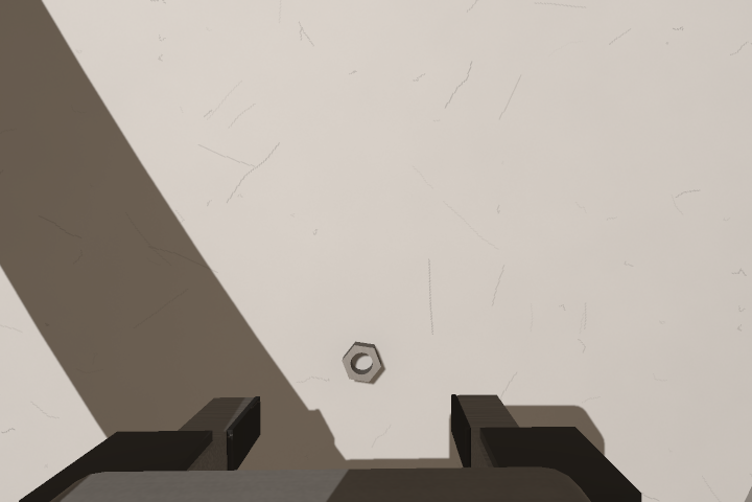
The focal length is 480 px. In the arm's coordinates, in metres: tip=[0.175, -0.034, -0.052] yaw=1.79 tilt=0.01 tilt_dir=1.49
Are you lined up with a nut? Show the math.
Nut: at (361, 372)
Spot straight below the gripper: (362, 376)
Gap right in the picture ~ 0.000 m
Gap up in the picture ~ 0.001 m
Picture right, in the arm's axes = (cos(yaw), sin(yaw)) = (cos(1.79), sin(1.79)) = (-0.217, 0.976)
Picture up, in the arm's axes = (-sin(yaw), cos(yaw)) = (-0.976, -0.217)
Move = gap right * picture right + gap up * picture up = 0.000 * (-0.217, 0.976) + 0.001 * (-0.976, -0.217) = (-0.001, 0.000) m
New position = tip + move = (0.175, -0.034) + (-0.001, 0.000) = (0.174, -0.034) m
Distance to move = sqrt((-0.001)**2 + 0.000**2) = 0.001 m
Lined up (within 0.02 m)? 0.001 < 0.02, so yes
